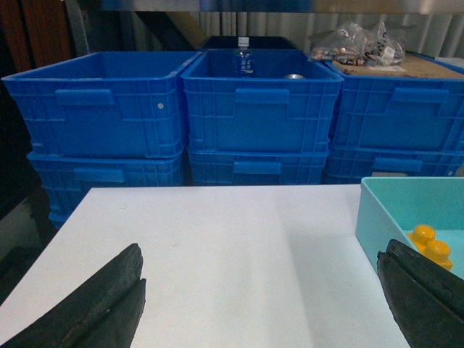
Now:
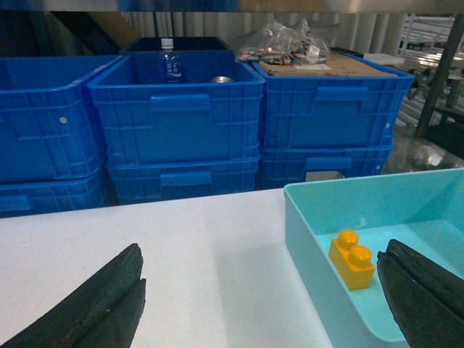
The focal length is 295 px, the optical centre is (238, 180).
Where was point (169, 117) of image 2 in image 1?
[249, 108]
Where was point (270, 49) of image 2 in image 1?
[343, 50]
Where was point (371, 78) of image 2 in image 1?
[453, 81]
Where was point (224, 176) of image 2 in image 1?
[292, 168]
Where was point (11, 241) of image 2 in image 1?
[110, 207]
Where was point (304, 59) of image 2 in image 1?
[377, 60]
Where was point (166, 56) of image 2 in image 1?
[241, 53]
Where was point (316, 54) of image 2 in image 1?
[391, 55]
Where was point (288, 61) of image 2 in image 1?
[362, 61]
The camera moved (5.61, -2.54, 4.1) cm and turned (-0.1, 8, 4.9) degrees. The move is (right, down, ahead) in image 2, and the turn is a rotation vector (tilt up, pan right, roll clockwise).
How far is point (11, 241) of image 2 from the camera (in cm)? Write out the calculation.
In image 1: (110, 207)
Lens distortion: small
Without the rotation = (110, 207) rotated by (0.1, -8, -4.9) degrees = (61, 222)
Parallax in x = 61 - 11 = 50 px
Pixels from centre = 61 - 238 = -177 px
Depth = (focal length * move right - pixels from centre * move ahead) / parallax = (295 * 5.61 - (-177) * 4.1) / 50 = (1654.95 - (-725.7)) / 50 = 2380.65 / 50 = 47.6 cm
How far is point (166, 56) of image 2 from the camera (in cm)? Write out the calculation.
In image 1: (241, 53)
Lens distortion: small
Without the rotation = (241, 53) rotated by (0.1, -8, -4.9) degrees = (189, 53)
Parallax in x = 189 - 166 = 23 px
Pixels from centre = 189 - 238 = -49 px
Depth = (focal length * move right - pixels from centre * move ahead) / parallax = (295 * 5.61 - (-49) * 4.1) / 23 = (1654.95 - (-200.9)) / 23 = 1855.85 / 23 = 80.7 cm
